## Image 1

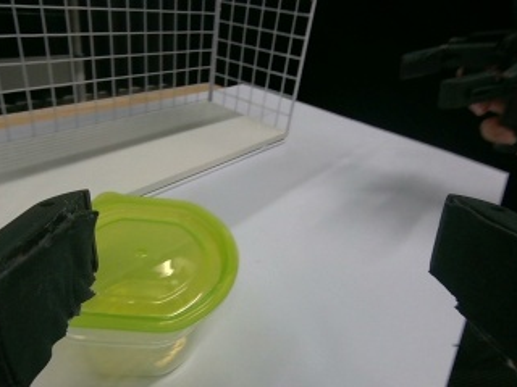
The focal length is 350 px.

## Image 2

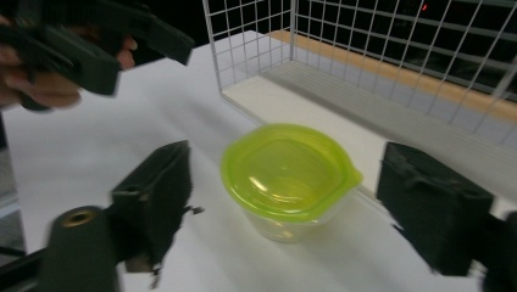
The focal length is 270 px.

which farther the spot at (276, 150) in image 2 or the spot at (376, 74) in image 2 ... The spot at (376, 74) in image 2
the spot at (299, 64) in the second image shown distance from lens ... 456 millimetres
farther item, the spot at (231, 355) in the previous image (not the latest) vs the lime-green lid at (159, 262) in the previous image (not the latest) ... The spot at (231, 355) in the previous image (not the latest)
